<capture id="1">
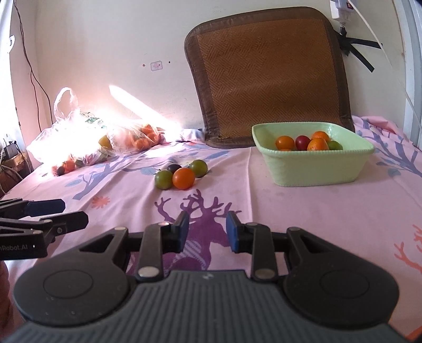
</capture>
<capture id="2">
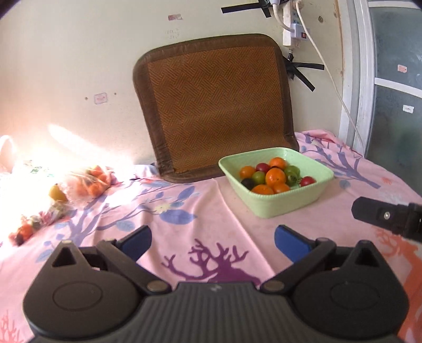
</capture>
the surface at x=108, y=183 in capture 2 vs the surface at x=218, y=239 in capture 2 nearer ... surface at x=218, y=239 in capture 2
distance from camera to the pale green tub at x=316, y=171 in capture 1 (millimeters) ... 216
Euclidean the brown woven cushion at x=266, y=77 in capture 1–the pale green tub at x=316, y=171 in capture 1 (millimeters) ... 300
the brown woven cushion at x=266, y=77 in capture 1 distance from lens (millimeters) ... 416
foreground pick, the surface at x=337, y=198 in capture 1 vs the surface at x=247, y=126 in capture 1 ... surface at x=337, y=198 in capture 1
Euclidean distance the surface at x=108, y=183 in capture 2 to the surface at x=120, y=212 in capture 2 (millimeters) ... 143
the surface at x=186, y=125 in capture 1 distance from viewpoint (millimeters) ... 536
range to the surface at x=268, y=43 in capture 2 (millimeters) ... 402
